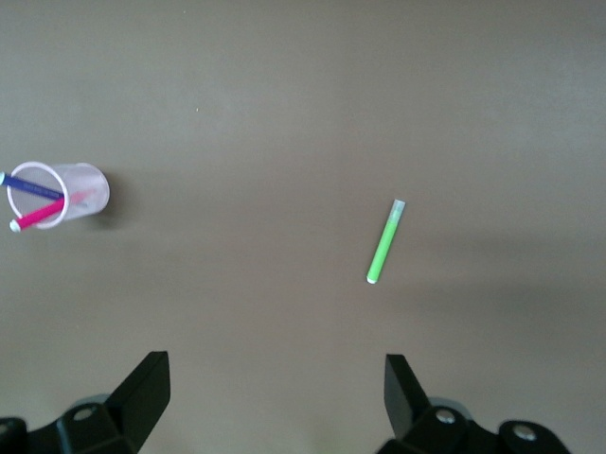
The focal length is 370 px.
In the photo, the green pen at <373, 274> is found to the right of the gripper.
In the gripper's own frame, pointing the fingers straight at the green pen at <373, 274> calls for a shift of 12cm to the right and 6cm down.
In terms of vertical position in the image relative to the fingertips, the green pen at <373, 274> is further up.
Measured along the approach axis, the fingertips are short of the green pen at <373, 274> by 39cm.
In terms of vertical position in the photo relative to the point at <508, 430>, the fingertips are further up.
